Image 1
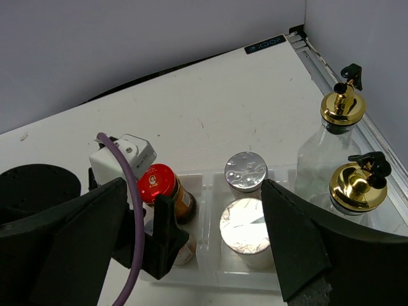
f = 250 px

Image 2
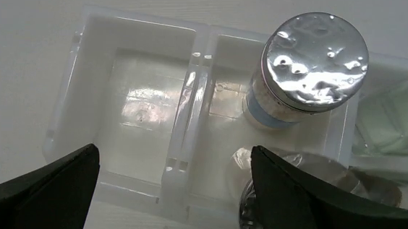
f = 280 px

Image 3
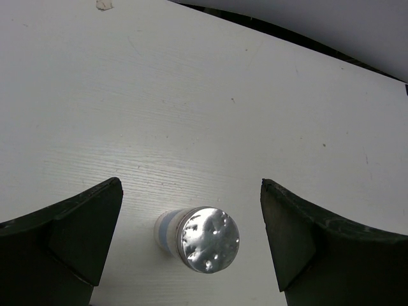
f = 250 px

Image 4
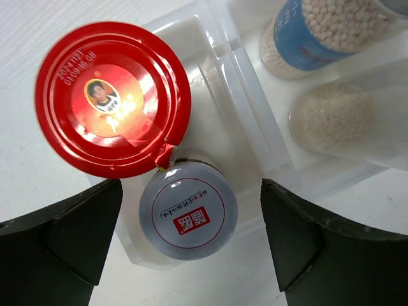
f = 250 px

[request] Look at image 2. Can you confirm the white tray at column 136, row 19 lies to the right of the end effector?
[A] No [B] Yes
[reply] [A] No
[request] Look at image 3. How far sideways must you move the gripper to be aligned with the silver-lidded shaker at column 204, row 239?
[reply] Right by 1.0 centimetres.
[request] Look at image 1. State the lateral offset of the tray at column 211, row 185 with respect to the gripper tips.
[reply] Right by 1.7 centimetres.
